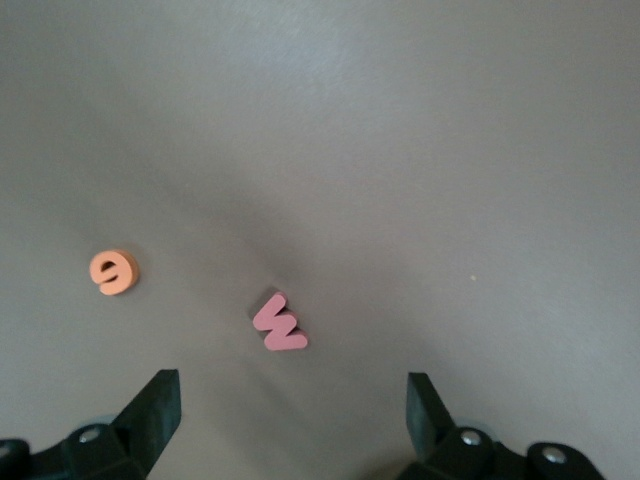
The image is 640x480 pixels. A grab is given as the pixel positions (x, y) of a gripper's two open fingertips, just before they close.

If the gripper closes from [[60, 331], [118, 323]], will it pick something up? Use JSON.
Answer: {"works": false, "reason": "misses"}

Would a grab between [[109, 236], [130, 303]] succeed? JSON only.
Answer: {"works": true}

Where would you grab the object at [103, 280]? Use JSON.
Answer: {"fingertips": [[99, 234], [134, 305]]}

